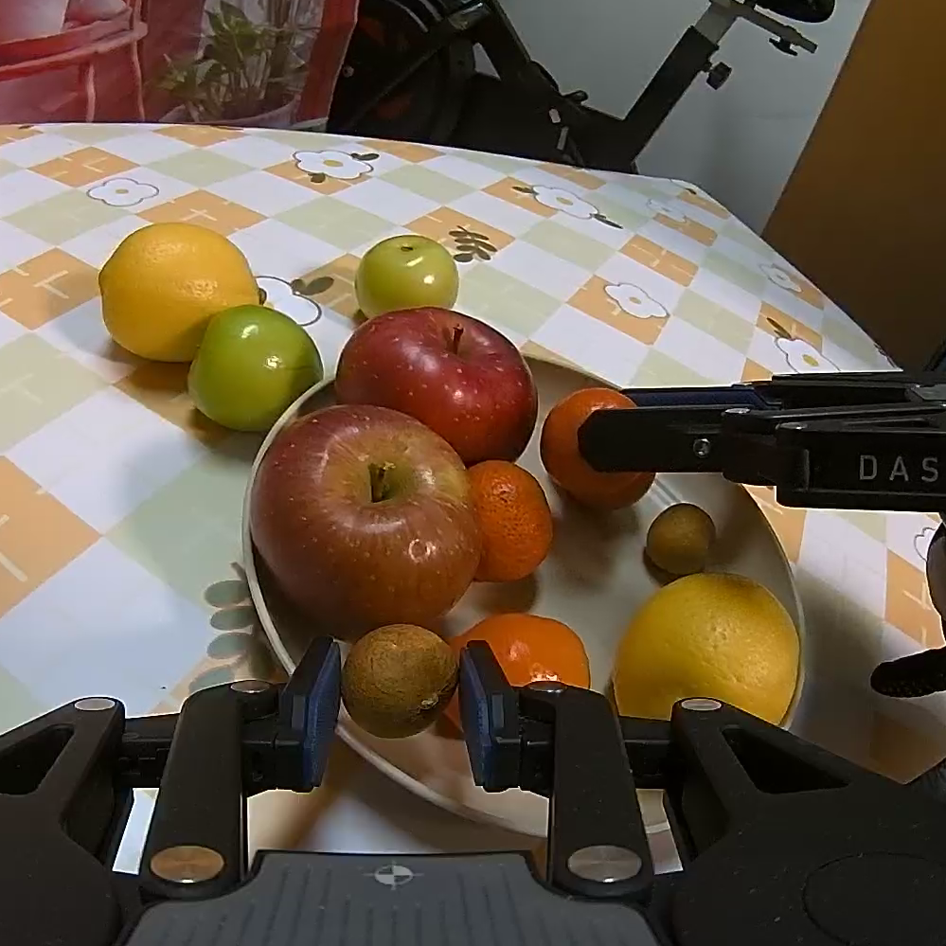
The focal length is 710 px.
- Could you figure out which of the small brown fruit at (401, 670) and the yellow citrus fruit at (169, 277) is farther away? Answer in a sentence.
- Of the small brown fruit at (401, 670) and the yellow citrus fruit at (169, 277), the camera is farther from the yellow citrus fruit.
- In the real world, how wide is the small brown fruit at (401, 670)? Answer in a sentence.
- The physical width of the small brown fruit at (401, 670) comes out to 2 cm.
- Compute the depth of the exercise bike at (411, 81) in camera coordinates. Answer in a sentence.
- Along the camera's viewing axis, the exercise bike at (411, 81) is 130 cm out.
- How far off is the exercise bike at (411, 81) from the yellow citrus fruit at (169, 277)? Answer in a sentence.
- Going straight from the yellow citrus fruit at (169, 277) to the exercise bike at (411, 81) covers 130 cm.
